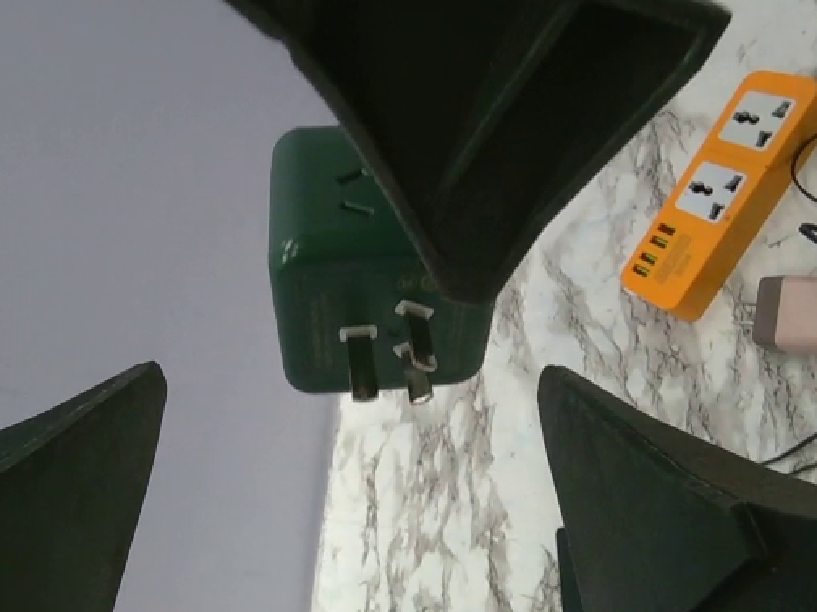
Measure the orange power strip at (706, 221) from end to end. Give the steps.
Physical size ≈ 16.0 cm
Edge pixels: (652, 304), (803, 78)
Size in the image = √((803 − 652)² + (304 − 78)²) = 272 px
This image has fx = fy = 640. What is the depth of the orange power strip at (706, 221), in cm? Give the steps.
Depth = focal length × physical size / size in the image = 640 × 16.0 / 272 = 37.6 cm
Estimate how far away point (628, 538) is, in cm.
9.8
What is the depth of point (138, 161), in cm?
62.8
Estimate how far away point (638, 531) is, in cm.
9.4
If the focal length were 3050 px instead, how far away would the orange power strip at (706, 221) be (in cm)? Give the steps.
Depth = focal length × physical size / size in the image = 3050 × 16.0 / 272 = 179.4 cm
